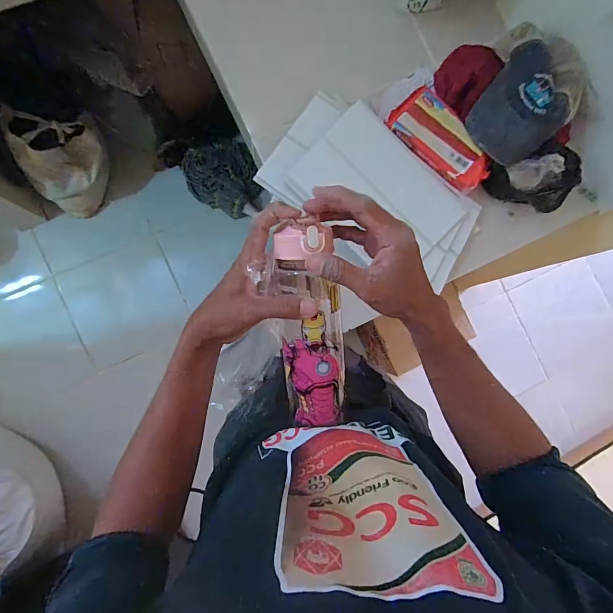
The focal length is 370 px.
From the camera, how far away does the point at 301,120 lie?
67.3cm

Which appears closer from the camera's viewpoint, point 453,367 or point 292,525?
point 292,525

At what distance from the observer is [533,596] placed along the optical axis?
0.22 metres

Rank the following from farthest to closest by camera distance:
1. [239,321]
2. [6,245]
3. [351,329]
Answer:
1. [6,245]
2. [351,329]
3. [239,321]

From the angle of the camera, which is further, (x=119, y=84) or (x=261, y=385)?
(x=119, y=84)

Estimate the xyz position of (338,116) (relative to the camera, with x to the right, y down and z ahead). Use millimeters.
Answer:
(58, -345, 678)

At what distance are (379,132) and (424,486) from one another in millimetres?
604

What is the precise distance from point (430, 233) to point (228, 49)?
0.49 m

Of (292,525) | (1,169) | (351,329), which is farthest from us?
(1,169)

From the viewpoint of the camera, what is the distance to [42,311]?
4.838 feet

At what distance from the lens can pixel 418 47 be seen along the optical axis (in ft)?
2.36

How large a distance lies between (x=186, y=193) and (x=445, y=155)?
1.04 m

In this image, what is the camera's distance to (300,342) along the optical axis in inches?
15.42

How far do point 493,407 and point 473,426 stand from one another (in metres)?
0.03

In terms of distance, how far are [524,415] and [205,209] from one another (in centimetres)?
130.7

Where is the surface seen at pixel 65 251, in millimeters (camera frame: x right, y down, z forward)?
(-885, -202, 1373)

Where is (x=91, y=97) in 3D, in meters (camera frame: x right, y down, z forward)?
(-0.667, -0.647, 1.158)

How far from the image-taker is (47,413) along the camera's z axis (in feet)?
4.90

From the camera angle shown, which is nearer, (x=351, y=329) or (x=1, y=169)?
(x=351, y=329)

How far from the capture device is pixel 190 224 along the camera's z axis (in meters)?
1.46

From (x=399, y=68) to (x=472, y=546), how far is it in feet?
2.55

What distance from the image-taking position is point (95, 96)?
1158mm

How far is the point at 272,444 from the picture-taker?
16.01 inches
